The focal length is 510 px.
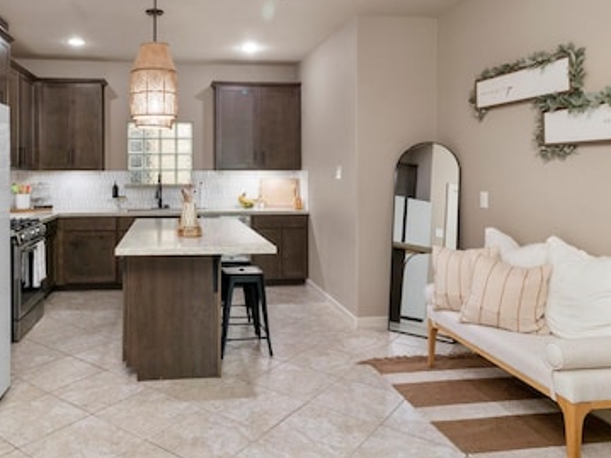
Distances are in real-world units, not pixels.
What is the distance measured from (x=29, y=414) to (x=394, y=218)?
3293 millimetres

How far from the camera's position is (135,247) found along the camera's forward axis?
3032 mm

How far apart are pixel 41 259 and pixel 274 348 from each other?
2.28 metres

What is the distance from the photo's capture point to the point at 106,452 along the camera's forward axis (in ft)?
8.35

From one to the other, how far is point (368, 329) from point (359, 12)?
2.84 metres

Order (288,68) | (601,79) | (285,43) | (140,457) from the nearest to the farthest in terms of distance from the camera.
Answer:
(140,457), (601,79), (285,43), (288,68)

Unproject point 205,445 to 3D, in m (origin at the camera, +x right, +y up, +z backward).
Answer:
(-0.53, -1.11, -2.69)

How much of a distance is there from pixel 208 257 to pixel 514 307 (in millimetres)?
1890

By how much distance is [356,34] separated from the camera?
4590 mm

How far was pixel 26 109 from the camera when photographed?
5.20 m

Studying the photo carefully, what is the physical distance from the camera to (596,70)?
3200 millimetres

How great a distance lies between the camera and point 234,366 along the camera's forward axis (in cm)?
378

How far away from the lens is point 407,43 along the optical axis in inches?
186

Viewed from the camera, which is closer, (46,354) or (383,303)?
(46,354)

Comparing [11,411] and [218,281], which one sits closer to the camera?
[11,411]

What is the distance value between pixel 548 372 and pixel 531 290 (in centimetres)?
61

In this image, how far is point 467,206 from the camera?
4.51 metres

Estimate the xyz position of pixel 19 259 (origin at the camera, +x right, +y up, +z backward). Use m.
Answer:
(-2.36, -0.26, -3.91)

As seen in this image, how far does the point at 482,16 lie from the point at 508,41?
1.33 ft

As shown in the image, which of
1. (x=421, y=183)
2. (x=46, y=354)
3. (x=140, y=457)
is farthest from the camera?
(x=421, y=183)

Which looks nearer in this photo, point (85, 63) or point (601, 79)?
point (601, 79)

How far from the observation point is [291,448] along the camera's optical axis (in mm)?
2734

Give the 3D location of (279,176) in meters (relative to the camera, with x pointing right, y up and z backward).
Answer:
(-0.37, 0.72, -6.79)
